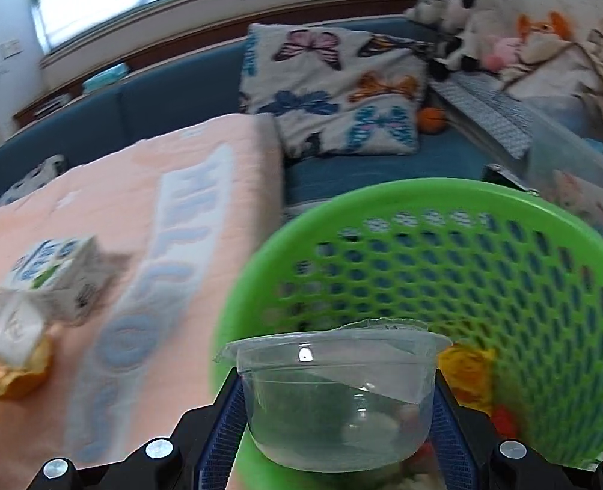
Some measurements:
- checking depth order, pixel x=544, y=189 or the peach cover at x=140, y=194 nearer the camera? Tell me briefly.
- I'd say the peach cover at x=140, y=194.
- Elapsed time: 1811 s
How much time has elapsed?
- 1811 seconds have elapsed.
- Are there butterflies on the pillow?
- Yes, the pillow has a butterfly pattern.
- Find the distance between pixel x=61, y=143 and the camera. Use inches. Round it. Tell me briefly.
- 48 in from the camera.
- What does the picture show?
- A gripper holds a clear plastic container over a green perforated basket, beside a peach-covered surface with a blue sofa, a pillow and soft toys behind.
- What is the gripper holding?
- It is holding a clear plastic container.
